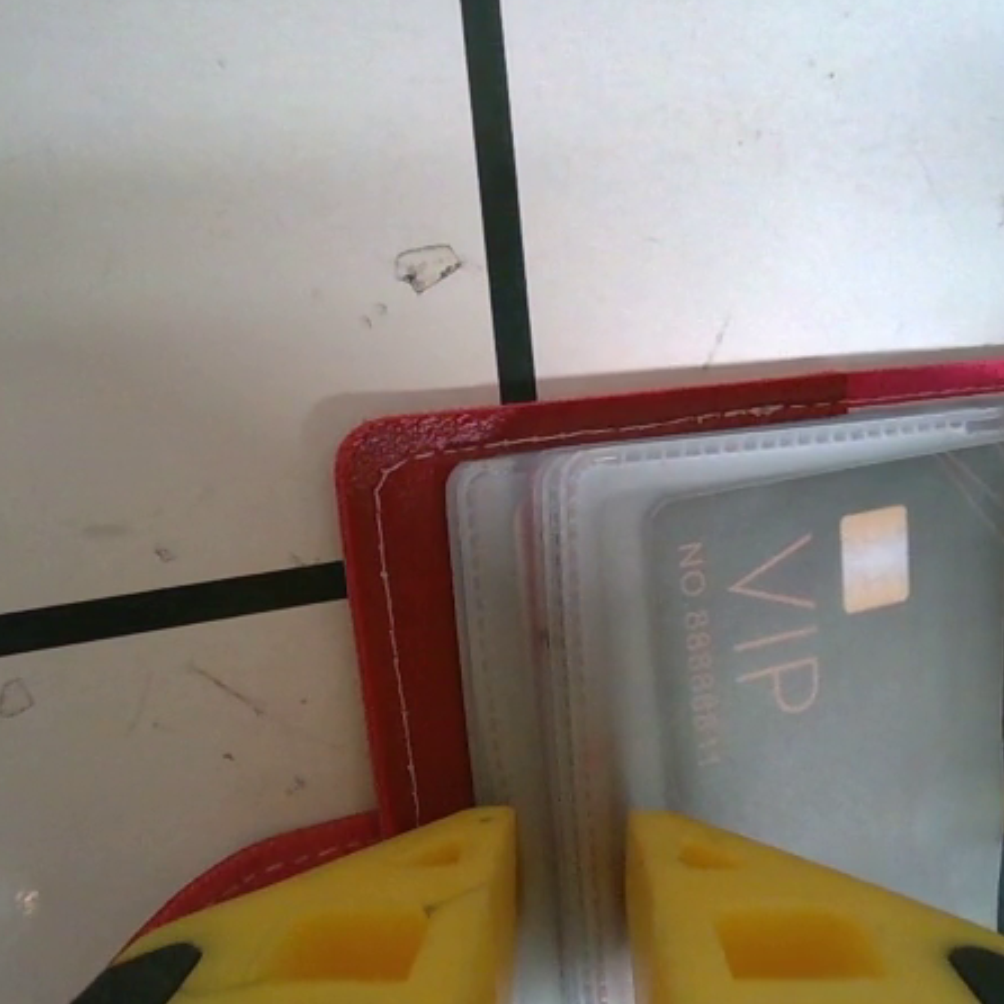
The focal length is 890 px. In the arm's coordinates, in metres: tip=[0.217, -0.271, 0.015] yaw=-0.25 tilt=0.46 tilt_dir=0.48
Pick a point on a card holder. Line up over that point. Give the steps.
Card holder: at (395, 635)
Spot straight below the gripper: (572, 851)
Error right in the image ~ -0.017 m
Error up in the image ~ 0.023 m
Image right, in the arm's axes = (cos(yaw), sin(yaw)) = (cos(-0.25), sin(-0.25)) = (0.969, -0.247)
Image up, in the arm's axes = (-sin(yaw), cos(yaw)) = (0.247, 0.969)
Move = error right * image right + error up * image up = -0.017 * (0.969, -0.247) + 0.023 * (0.247, 0.969) = (-0.011, 0.026) m
Target = tip + move = (0.217, -0.271) + (-0.011, 0.026) = (0.206, -0.245) m
Distance to move = sqrt((-0.011)**2 + 0.026**2) = 0.028 m
Lined up to begin with (within 0.02 m)? 0.028 >= 0.02, so no
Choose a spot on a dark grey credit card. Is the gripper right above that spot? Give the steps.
Dark grey credit card: at (856, 660)
Spot straight below the gripper: (572, 851)
Error right in the image ~ 0.034 m
Error up in the image ~ 0.018 m
Image right, in the arm's axes = (cos(yaw), sin(yaw)) = (cos(-0.25), sin(-0.25)) = (0.969, -0.247)
Image up, in the arm's axes = (-sin(yaw), cos(yaw)) = (0.247, 0.969)
Move = error right * image right + error up * image up = 0.034 * (0.969, -0.247) + 0.018 * (0.247, 0.969) = (0.037, 0.009) m
Target = tip + move = (0.217, -0.271) + (0.037, 0.009) = (0.254, -0.262) m
Distance to move = sqrt(0.037**2 + 0.009**2) = 0.038 m
Lined up (within 0.02 m)? 0.038 >= 0.02, so no
